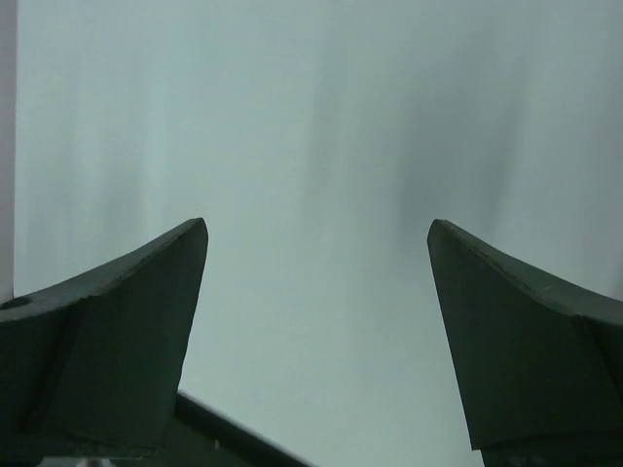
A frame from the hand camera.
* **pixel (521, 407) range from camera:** 86 mm
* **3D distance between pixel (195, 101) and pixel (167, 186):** 113 mm
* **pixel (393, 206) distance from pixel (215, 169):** 220 mm
